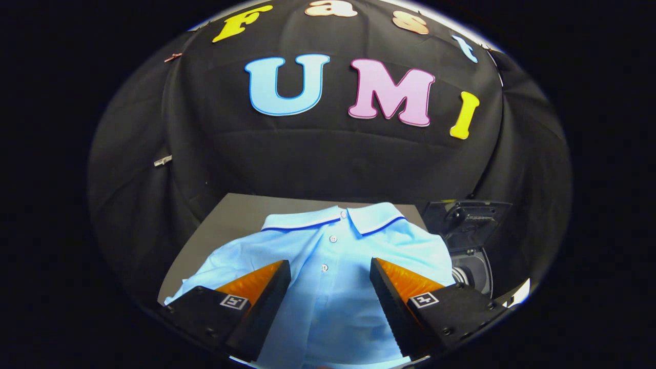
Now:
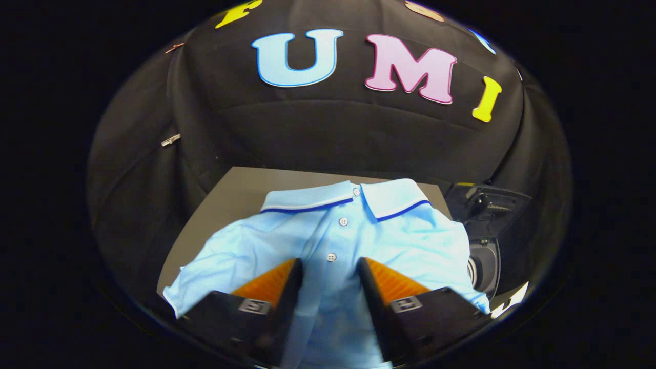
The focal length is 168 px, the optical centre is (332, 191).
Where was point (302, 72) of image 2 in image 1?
[290, 100]
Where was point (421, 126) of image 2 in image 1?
[401, 151]
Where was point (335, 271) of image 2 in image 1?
[327, 280]
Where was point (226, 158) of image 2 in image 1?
[216, 183]
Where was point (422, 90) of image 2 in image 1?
[401, 115]
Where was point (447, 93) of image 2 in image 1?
[425, 115]
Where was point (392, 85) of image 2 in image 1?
[373, 112]
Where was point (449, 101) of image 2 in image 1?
[426, 123]
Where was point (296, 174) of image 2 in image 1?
[286, 200]
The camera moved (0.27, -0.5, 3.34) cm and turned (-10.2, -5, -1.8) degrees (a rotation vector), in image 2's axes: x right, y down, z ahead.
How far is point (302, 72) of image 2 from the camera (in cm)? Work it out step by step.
Same point in image 1: (290, 100)
Lens distortion: too large to triangulate
Estimated depth: about 43.7 cm
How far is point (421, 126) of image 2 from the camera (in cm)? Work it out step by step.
Same point in image 1: (401, 151)
Lens distortion: too large to triangulate
Estimated depth: about 58.4 cm
